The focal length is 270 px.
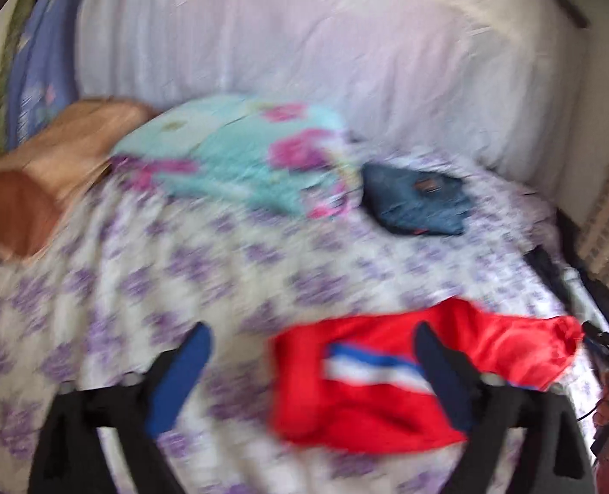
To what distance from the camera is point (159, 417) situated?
0.058 meters

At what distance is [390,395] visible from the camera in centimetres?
19.0

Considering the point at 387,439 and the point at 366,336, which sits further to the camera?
the point at 366,336

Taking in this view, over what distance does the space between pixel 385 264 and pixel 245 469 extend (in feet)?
1.094

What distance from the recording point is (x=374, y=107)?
69.9 cm

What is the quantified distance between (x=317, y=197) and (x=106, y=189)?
1.163 ft

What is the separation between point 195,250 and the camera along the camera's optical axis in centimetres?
31.0

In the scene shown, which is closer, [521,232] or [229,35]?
[229,35]

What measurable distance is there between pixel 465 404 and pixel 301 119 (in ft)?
1.885

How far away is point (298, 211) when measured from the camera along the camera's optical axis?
41.6 cm

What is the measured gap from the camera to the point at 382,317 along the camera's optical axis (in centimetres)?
26.4

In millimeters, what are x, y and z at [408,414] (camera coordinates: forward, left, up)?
(180, -88, -142)

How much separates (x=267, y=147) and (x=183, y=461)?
15.93 inches

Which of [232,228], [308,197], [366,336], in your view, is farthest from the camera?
[308,197]

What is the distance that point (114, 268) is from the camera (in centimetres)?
25.0

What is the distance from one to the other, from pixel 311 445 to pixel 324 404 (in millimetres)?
37

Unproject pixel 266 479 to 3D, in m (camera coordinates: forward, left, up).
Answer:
(0.137, 0.030, -0.170)

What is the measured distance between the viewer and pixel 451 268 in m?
0.436

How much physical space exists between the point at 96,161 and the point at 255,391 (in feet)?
1.553

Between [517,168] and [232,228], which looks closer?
[232,228]

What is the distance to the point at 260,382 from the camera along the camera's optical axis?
8.15 inches

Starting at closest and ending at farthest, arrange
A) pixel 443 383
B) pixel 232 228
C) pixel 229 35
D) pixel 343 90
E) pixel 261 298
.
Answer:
pixel 443 383 < pixel 261 298 < pixel 232 228 < pixel 229 35 < pixel 343 90

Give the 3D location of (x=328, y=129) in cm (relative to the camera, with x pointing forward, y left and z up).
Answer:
(52.2, -4.9, 25.1)
